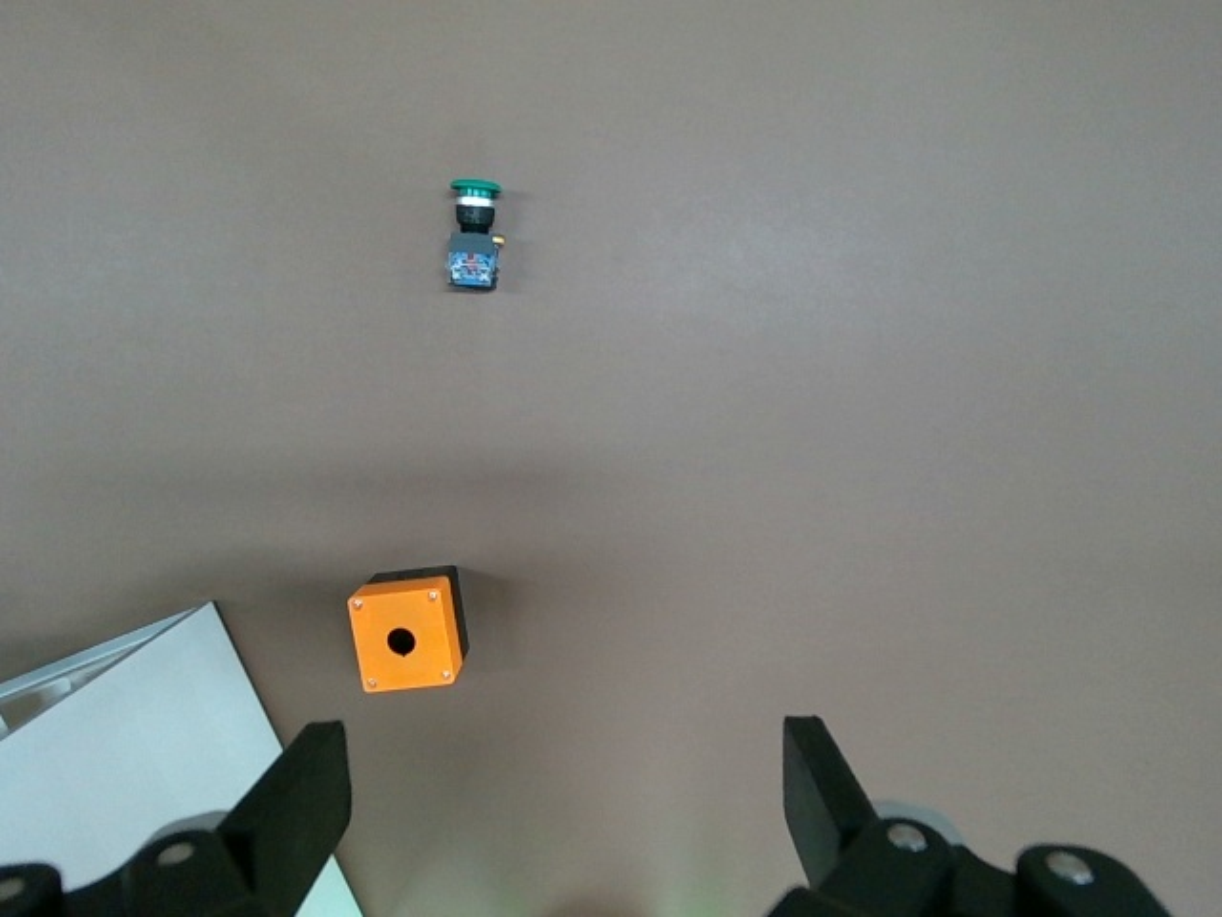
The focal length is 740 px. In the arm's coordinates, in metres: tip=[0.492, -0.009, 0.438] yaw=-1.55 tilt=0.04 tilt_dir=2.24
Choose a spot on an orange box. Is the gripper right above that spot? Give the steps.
Orange box: pixel (409, 625)
Going straight down, the gripper lands at: (613, 458)
Error right in the picture ≈ -0.158 m
Error up in the picture ≈ -0.120 m
Picture right, in the arm's axes = (cos(yaw), sin(yaw)) = (cos(-1.55), sin(-1.55)) = (0.021, -1.000)
Picture up, in the arm's axes = (-sin(yaw), cos(yaw)) = (1.000, 0.021)
Move = error right × picture right + error up × picture up = -0.158 × (0.021, -1.000) + (-0.120) × (1.000, 0.021) = (-0.123, 0.155) m
Goal = tip + move = (0.492, -0.009) + (-0.123, 0.155) = (0.369, 0.146) m
Length of the move = √((-0.123)² + 0.155²) = 0.198 m
Lined up (within 0.02 m)? 0.198 ≥ 0.02, so no
